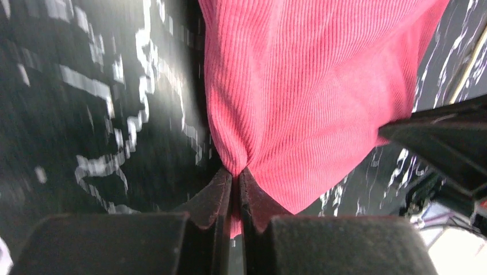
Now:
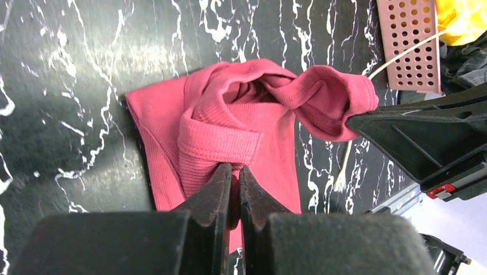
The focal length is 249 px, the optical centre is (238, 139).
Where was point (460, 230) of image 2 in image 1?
out of view
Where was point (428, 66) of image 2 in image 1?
out of view
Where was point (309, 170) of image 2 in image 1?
hidden
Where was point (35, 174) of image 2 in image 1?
[41, 176]
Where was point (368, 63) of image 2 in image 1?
out of view
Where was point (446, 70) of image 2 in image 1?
out of view
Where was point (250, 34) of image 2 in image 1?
out of view
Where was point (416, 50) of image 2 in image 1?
out of view
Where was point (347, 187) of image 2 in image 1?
hidden
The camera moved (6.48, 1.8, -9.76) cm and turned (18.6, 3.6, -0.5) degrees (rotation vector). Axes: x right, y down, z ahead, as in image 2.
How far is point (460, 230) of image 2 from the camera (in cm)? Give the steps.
Same point in image 1: out of view, so can't triangulate
Estimated depth ≈ 60.6 cm
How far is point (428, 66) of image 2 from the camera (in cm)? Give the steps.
Same point in image 1: out of view, so can't triangulate
Estimated depth ≈ 39.8 cm
